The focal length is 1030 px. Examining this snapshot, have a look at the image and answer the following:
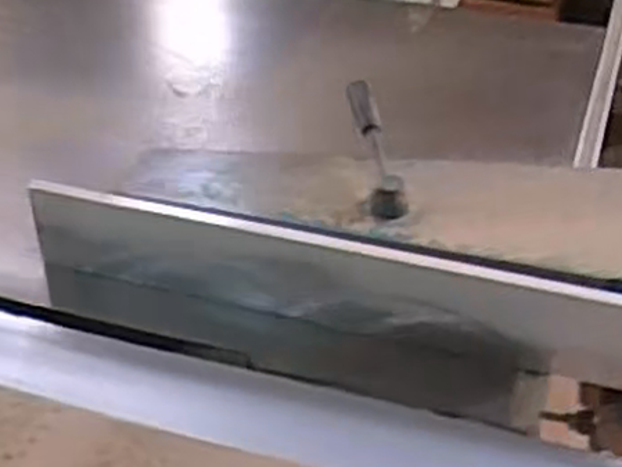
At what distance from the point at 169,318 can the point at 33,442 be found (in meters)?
0.160

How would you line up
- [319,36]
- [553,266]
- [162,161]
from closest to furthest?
[553,266] → [162,161] → [319,36]

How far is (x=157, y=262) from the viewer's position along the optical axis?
0.813m

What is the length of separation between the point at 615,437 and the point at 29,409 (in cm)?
43.0

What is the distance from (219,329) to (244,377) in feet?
0.165

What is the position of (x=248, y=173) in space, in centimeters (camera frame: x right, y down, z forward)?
(-5.4, -5.1, 89.0)

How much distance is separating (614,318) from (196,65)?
60.7 cm

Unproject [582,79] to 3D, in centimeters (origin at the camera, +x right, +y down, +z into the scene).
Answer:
(28.3, -16.0, 106.6)

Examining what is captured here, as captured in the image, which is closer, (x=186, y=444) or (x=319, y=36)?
(x=186, y=444)

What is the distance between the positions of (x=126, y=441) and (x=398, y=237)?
0.830 feet

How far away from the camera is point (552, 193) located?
0.836 m

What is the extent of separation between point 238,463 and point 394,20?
67.1 centimetres

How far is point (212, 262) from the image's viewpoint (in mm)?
803

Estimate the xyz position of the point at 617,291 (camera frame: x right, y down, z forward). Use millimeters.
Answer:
(225, 43, 756)

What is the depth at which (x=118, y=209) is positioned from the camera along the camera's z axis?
812 mm

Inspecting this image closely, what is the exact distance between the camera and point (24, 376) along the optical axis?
29.57 inches

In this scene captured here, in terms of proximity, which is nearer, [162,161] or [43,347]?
[43,347]

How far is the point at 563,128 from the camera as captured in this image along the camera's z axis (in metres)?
1.013

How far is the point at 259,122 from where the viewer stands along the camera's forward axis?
107.1cm

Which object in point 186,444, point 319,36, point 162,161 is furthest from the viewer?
point 319,36

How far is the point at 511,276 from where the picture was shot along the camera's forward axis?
776 mm

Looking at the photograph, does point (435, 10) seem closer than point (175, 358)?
No

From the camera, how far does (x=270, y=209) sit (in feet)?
2.718
